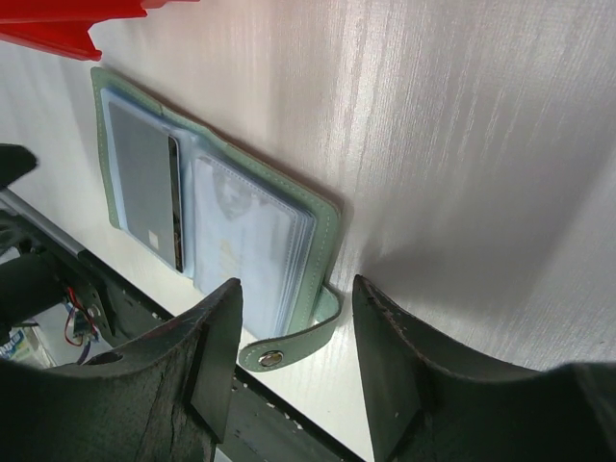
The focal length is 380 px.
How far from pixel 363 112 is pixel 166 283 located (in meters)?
0.204

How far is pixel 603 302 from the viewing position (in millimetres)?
98

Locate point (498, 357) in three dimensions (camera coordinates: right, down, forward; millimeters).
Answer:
(64, 41, 125)

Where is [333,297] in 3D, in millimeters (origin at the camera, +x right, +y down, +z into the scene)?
(11, 27, 160)

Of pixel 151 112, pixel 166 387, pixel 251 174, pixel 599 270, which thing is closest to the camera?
pixel 166 387

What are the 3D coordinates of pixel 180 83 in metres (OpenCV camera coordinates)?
(-0.057, -0.067, 0.167)

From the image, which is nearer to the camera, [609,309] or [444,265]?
[609,309]

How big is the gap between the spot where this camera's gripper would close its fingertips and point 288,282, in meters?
0.020

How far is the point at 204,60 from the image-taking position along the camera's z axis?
0.152 meters

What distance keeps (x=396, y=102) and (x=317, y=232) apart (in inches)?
2.24

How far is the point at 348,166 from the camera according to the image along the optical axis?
0.428ft

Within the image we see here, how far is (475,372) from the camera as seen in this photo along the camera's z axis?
2.51 inches

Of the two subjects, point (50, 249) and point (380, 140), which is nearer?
point (380, 140)

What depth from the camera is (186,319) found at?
3.90 inches

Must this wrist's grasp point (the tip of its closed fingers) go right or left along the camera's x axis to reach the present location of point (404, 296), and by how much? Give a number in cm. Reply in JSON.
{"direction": "right", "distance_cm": 3.9}

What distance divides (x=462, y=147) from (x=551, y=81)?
25 millimetres

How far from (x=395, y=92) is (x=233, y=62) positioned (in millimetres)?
68

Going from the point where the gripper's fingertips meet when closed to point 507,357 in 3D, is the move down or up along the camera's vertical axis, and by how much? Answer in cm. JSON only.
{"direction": "down", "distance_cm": 2.0}

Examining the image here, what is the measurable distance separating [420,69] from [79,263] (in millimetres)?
362

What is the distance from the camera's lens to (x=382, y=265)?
0.457ft

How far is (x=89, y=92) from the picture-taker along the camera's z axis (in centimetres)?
22.2

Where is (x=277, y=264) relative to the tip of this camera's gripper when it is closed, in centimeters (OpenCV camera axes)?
(-1.0, -0.7, 1.7)

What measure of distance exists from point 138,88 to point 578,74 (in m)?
0.184

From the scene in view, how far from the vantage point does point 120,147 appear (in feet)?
0.673

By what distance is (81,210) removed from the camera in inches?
12.39

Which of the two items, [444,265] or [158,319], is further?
[158,319]

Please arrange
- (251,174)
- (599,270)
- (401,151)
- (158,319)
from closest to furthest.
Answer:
(599,270), (401,151), (251,174), (158,319)
